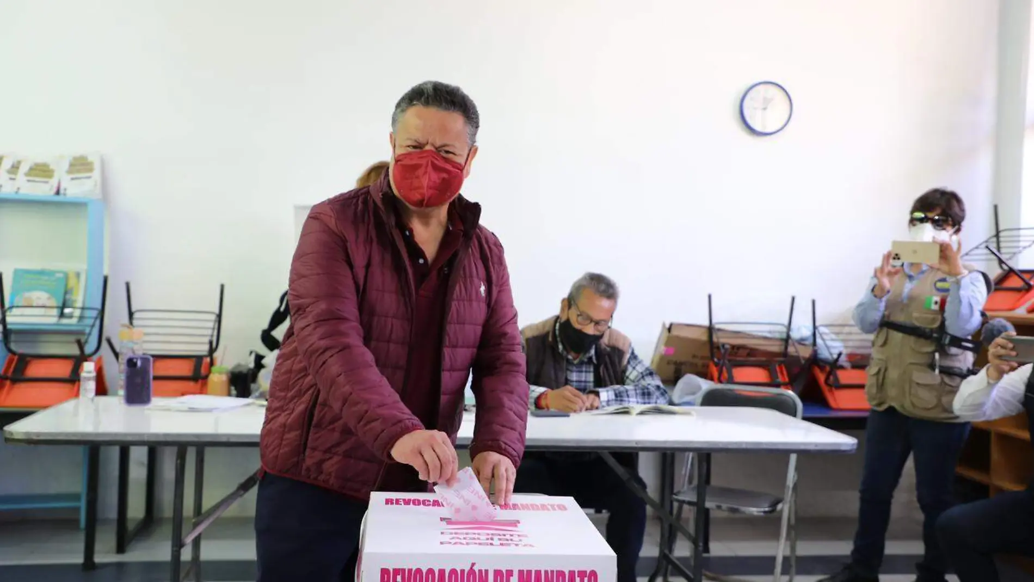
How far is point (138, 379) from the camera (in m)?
2.943
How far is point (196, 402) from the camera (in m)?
2.936
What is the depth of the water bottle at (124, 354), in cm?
371.7
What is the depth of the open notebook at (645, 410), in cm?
308.0
